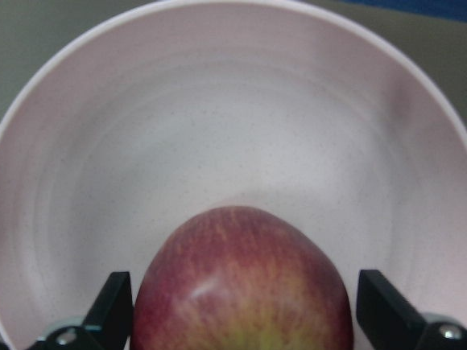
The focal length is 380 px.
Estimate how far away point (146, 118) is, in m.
0.153
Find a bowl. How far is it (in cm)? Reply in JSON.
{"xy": [183, 109], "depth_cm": 15.1}
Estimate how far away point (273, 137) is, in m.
0.153
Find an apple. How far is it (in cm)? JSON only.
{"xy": [242, 305], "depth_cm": 10.3}
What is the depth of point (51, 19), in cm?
15.3
